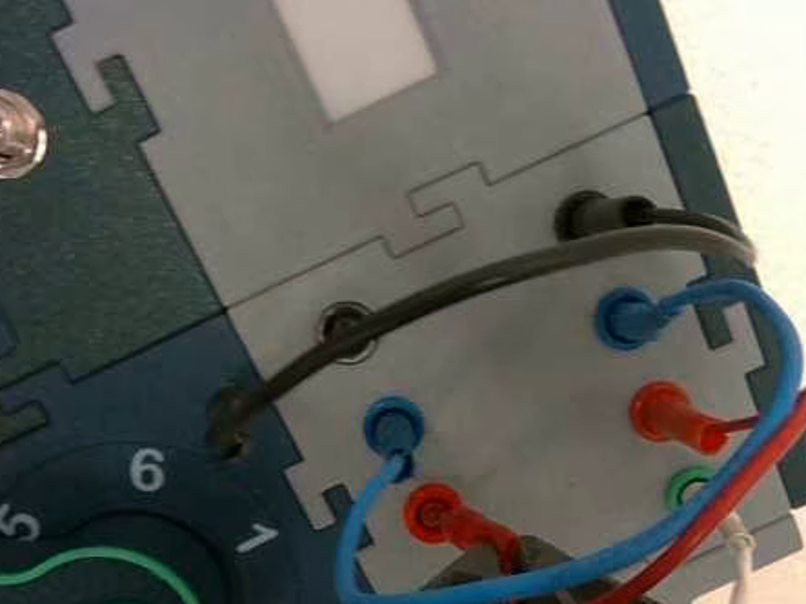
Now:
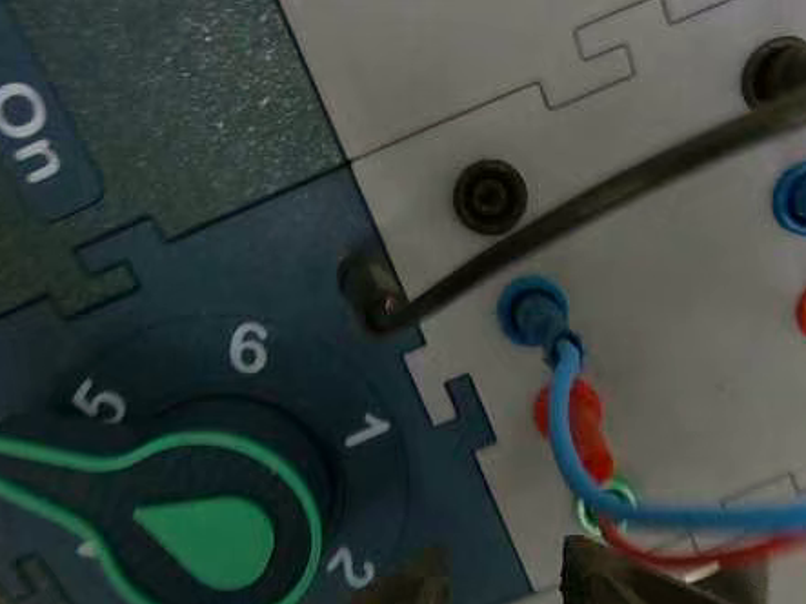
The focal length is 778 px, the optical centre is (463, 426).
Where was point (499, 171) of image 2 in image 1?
[353, 310]
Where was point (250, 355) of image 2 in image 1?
[148, 476]
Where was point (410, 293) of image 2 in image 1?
[286, 416]
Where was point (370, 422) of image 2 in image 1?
[258, 531]
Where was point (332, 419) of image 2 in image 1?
[223, 529]
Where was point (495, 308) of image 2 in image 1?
[361, 425]
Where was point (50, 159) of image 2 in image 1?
out of view
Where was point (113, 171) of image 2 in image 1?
[24, 326]
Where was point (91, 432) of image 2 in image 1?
[1, 550]
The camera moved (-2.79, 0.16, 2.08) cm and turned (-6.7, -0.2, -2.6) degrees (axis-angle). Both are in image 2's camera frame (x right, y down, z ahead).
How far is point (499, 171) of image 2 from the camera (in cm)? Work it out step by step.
Match in image 1: (353, 310)
Lens distortion: small
Without the rotation = (353, 310) rotated by (6.7, 0.2, 2.6) degrees = (361, 210)
Shift in x = 361 - 499 = -138 px
Pixels from centre = 361 - 463 = -102 px
Depth = (focal length · move right - pixels from centre · move ahead) / shift = (778 · (-2.79) - (-102) · 2.08) / (-138) = (-2170.62 - (-212.16)) / (-138) = -1958.46 / (-138) = 14.2 cm
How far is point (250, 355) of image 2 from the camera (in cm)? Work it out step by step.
Match in image 1: (148, 476)
Lens distortion: small
Without the rotation = (148, 476) rotated by (6.7, 0.2, 2.6) degrees = (151, 371)
Shift in x = 151 - 250 = -99 px
Pixels from centre = 151 - 463 = -312 px
Depth = (focal length · move right - pixels from centre · move ahead) / shift = (778 · (-2.79) - (-312) · 2.08) / (-99) = (-2170.62 - (-648.96)) / (-99) = -1521.66 / (-99) = 15.4 cm
